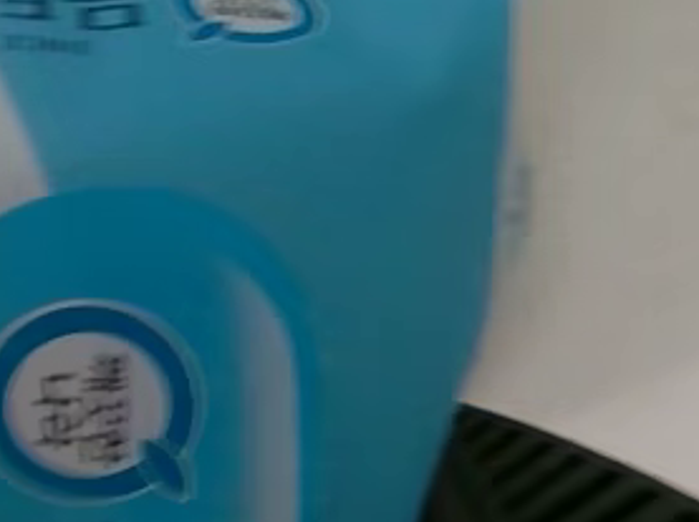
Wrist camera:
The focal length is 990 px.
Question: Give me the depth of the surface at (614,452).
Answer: approx. 146 millimetres

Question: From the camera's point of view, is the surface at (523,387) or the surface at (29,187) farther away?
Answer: the surface at (523,387)

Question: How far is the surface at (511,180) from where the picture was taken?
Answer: approx. 132 millimetres

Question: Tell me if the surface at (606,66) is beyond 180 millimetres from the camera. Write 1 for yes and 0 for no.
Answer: 0

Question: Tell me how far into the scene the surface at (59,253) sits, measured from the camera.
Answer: approx. 81 millimetres

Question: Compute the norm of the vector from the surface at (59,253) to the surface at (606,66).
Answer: approx. 78 millimetres

